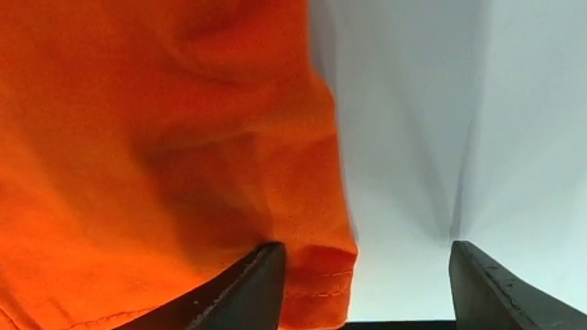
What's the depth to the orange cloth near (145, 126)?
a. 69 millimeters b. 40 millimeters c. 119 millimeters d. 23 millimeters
c. 119 millimeters

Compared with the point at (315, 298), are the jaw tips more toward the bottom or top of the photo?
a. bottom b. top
b. top

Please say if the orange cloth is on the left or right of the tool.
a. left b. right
a. left

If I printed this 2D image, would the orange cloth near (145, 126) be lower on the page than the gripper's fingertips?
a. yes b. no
b. no

